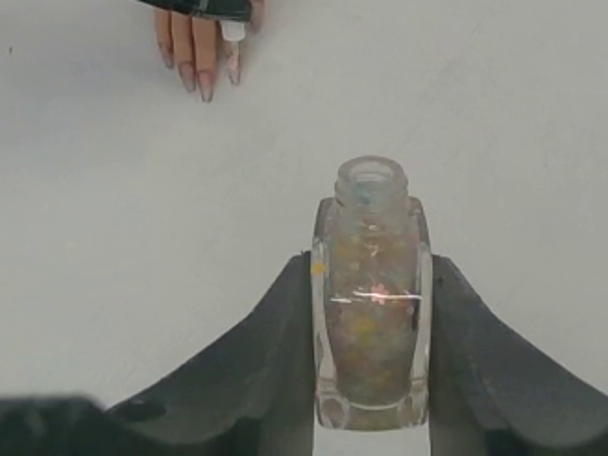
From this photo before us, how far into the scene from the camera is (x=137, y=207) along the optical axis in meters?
0.500

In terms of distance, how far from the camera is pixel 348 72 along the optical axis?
0.550 meters

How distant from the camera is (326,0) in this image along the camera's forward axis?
0.587 m

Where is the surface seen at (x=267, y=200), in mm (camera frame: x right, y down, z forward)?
(-24, -20, 499)

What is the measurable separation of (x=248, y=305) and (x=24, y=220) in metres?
0.163

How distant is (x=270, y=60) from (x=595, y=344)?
0.315 m

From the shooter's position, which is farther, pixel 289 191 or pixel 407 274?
pixel 289 191

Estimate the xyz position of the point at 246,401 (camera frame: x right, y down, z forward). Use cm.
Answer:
(-0.6, 1.9, 8.0)

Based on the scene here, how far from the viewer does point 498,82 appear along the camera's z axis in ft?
1.777

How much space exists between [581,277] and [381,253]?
15.03 inches

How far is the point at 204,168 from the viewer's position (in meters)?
0.513

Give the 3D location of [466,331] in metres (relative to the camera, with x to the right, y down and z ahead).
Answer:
(0.023, 0.015, 0.101)

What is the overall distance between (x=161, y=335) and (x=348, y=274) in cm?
35.3

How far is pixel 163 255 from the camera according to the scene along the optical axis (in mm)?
482

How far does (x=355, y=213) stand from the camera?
124mm

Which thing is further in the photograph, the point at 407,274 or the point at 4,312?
the point at 4,312

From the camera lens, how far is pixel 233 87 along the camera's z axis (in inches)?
21.51

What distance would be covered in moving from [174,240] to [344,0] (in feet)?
0.819

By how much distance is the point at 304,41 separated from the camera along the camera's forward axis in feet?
1.860

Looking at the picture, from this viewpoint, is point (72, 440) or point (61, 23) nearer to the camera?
point (72, 440)

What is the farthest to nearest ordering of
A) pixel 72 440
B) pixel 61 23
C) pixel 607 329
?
pixel 61 23 > pixel 607 329 > pixel 72 440

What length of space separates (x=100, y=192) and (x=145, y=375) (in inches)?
5.33

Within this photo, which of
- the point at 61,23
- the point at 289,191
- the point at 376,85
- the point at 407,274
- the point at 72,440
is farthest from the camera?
the point at 61,23
